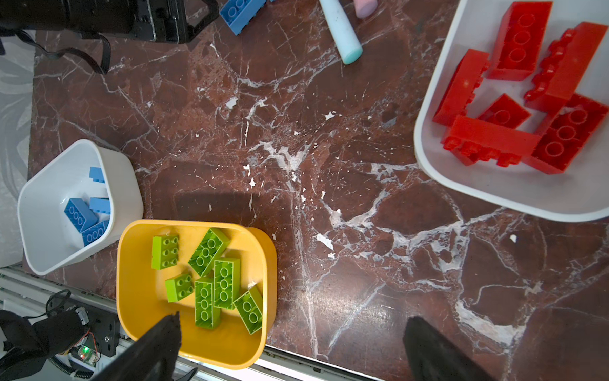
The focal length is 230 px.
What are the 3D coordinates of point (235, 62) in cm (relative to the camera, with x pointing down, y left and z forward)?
(-18.7, 10.9, 35.5)

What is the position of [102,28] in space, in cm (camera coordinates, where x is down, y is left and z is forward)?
(-14.3, 19.1, 20.6)

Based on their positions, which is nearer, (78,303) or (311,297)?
(311,297)

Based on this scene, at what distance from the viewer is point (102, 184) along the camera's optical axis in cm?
42.2

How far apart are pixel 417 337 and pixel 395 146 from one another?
23.9 cm

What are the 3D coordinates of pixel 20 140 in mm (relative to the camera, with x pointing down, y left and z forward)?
(-119, 719, 532)

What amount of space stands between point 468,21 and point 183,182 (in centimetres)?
43.1

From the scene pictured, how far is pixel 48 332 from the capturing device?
14.09 inches

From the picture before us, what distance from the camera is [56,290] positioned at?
1.489 ft

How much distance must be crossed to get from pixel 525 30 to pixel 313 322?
37.8cm

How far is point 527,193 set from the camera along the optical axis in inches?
9.88

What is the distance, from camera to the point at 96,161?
1.318 ft

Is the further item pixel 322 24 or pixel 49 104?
pixel 49 104

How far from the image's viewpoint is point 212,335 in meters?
0.31

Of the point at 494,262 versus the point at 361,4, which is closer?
the point at 494,262

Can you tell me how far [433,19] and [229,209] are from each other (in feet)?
1.15

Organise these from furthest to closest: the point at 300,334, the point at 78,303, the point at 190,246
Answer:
the point at 78,303 > the point at 190,246 > the point at 300,334

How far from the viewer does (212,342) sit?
303mm

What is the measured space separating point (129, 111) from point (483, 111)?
0.54 metres

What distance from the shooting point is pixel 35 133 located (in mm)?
488

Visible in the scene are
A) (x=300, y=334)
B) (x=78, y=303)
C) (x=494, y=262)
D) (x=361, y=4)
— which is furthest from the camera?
(x=78, y=303)

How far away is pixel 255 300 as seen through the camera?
0.30m

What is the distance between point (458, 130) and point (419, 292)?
0.17m
